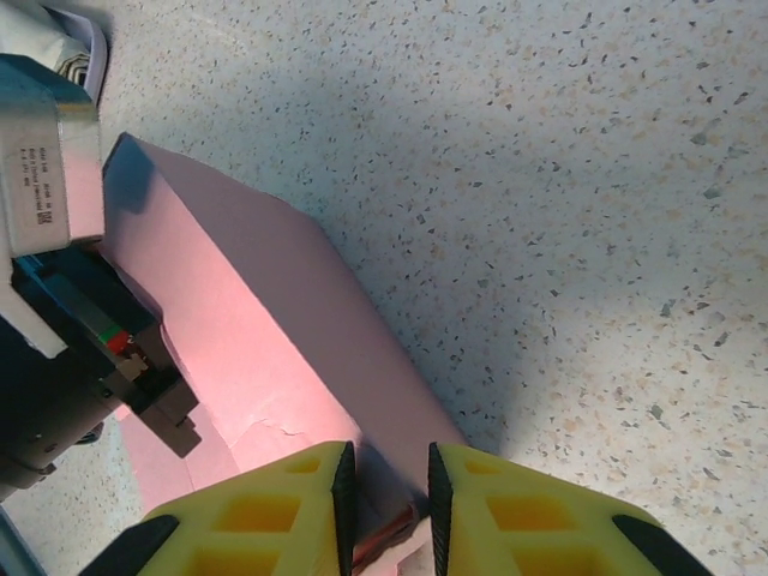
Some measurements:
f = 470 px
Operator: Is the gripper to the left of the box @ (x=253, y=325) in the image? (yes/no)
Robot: no
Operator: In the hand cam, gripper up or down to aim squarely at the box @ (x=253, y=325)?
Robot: up
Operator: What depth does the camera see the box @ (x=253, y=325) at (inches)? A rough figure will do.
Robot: approximately 5 inches
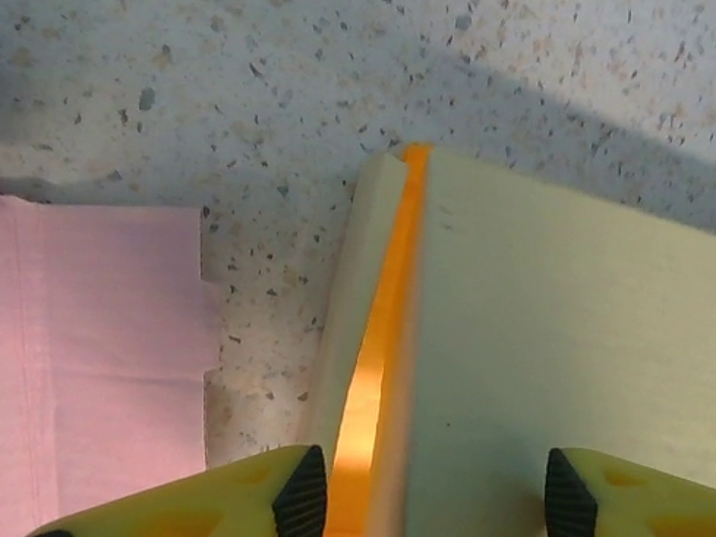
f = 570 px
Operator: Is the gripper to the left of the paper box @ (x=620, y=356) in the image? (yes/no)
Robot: yes
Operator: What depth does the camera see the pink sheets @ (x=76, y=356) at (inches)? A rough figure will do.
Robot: approximately 5 inches
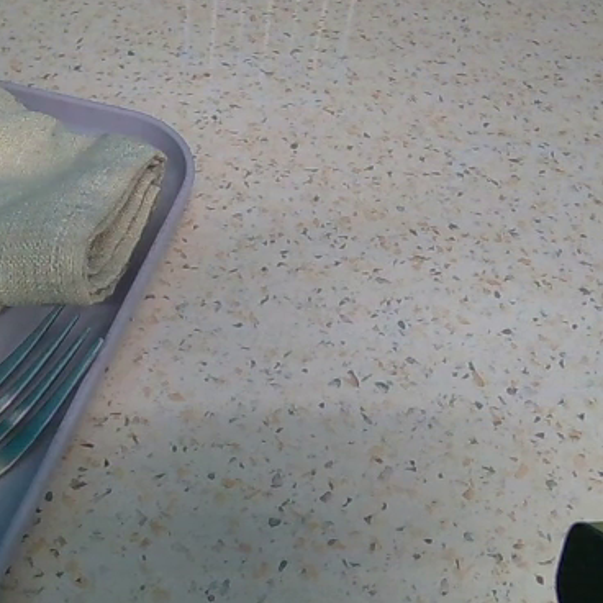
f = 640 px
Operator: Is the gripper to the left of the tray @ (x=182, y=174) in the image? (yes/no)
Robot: no
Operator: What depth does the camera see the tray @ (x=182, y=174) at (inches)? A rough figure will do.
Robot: approximately 10 inches
